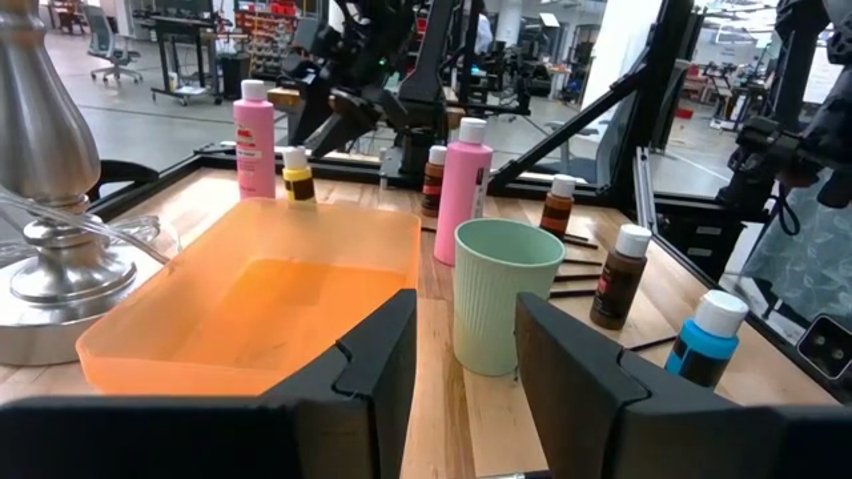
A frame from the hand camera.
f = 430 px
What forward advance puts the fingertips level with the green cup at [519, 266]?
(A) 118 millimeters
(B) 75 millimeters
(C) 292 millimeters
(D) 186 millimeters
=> D
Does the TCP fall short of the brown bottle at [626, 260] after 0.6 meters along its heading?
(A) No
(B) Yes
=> A
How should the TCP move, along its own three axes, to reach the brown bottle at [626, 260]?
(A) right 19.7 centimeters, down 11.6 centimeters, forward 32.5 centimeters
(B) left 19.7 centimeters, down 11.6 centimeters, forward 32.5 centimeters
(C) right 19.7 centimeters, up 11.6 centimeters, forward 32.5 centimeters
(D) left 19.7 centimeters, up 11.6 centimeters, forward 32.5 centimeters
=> A
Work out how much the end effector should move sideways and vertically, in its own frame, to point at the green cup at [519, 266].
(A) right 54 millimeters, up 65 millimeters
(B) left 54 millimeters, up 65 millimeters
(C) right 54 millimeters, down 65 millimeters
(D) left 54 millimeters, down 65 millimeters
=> C
